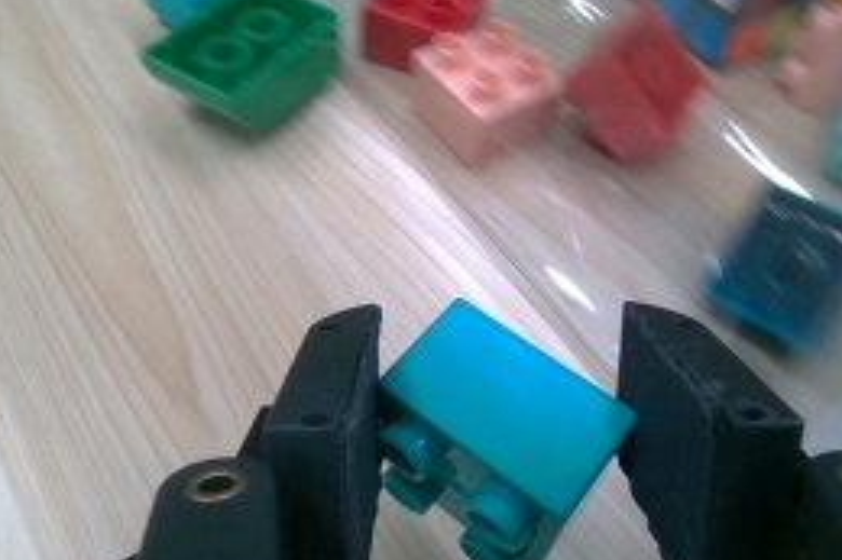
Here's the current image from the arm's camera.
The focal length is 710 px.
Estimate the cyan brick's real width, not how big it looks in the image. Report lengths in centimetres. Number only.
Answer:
2.9
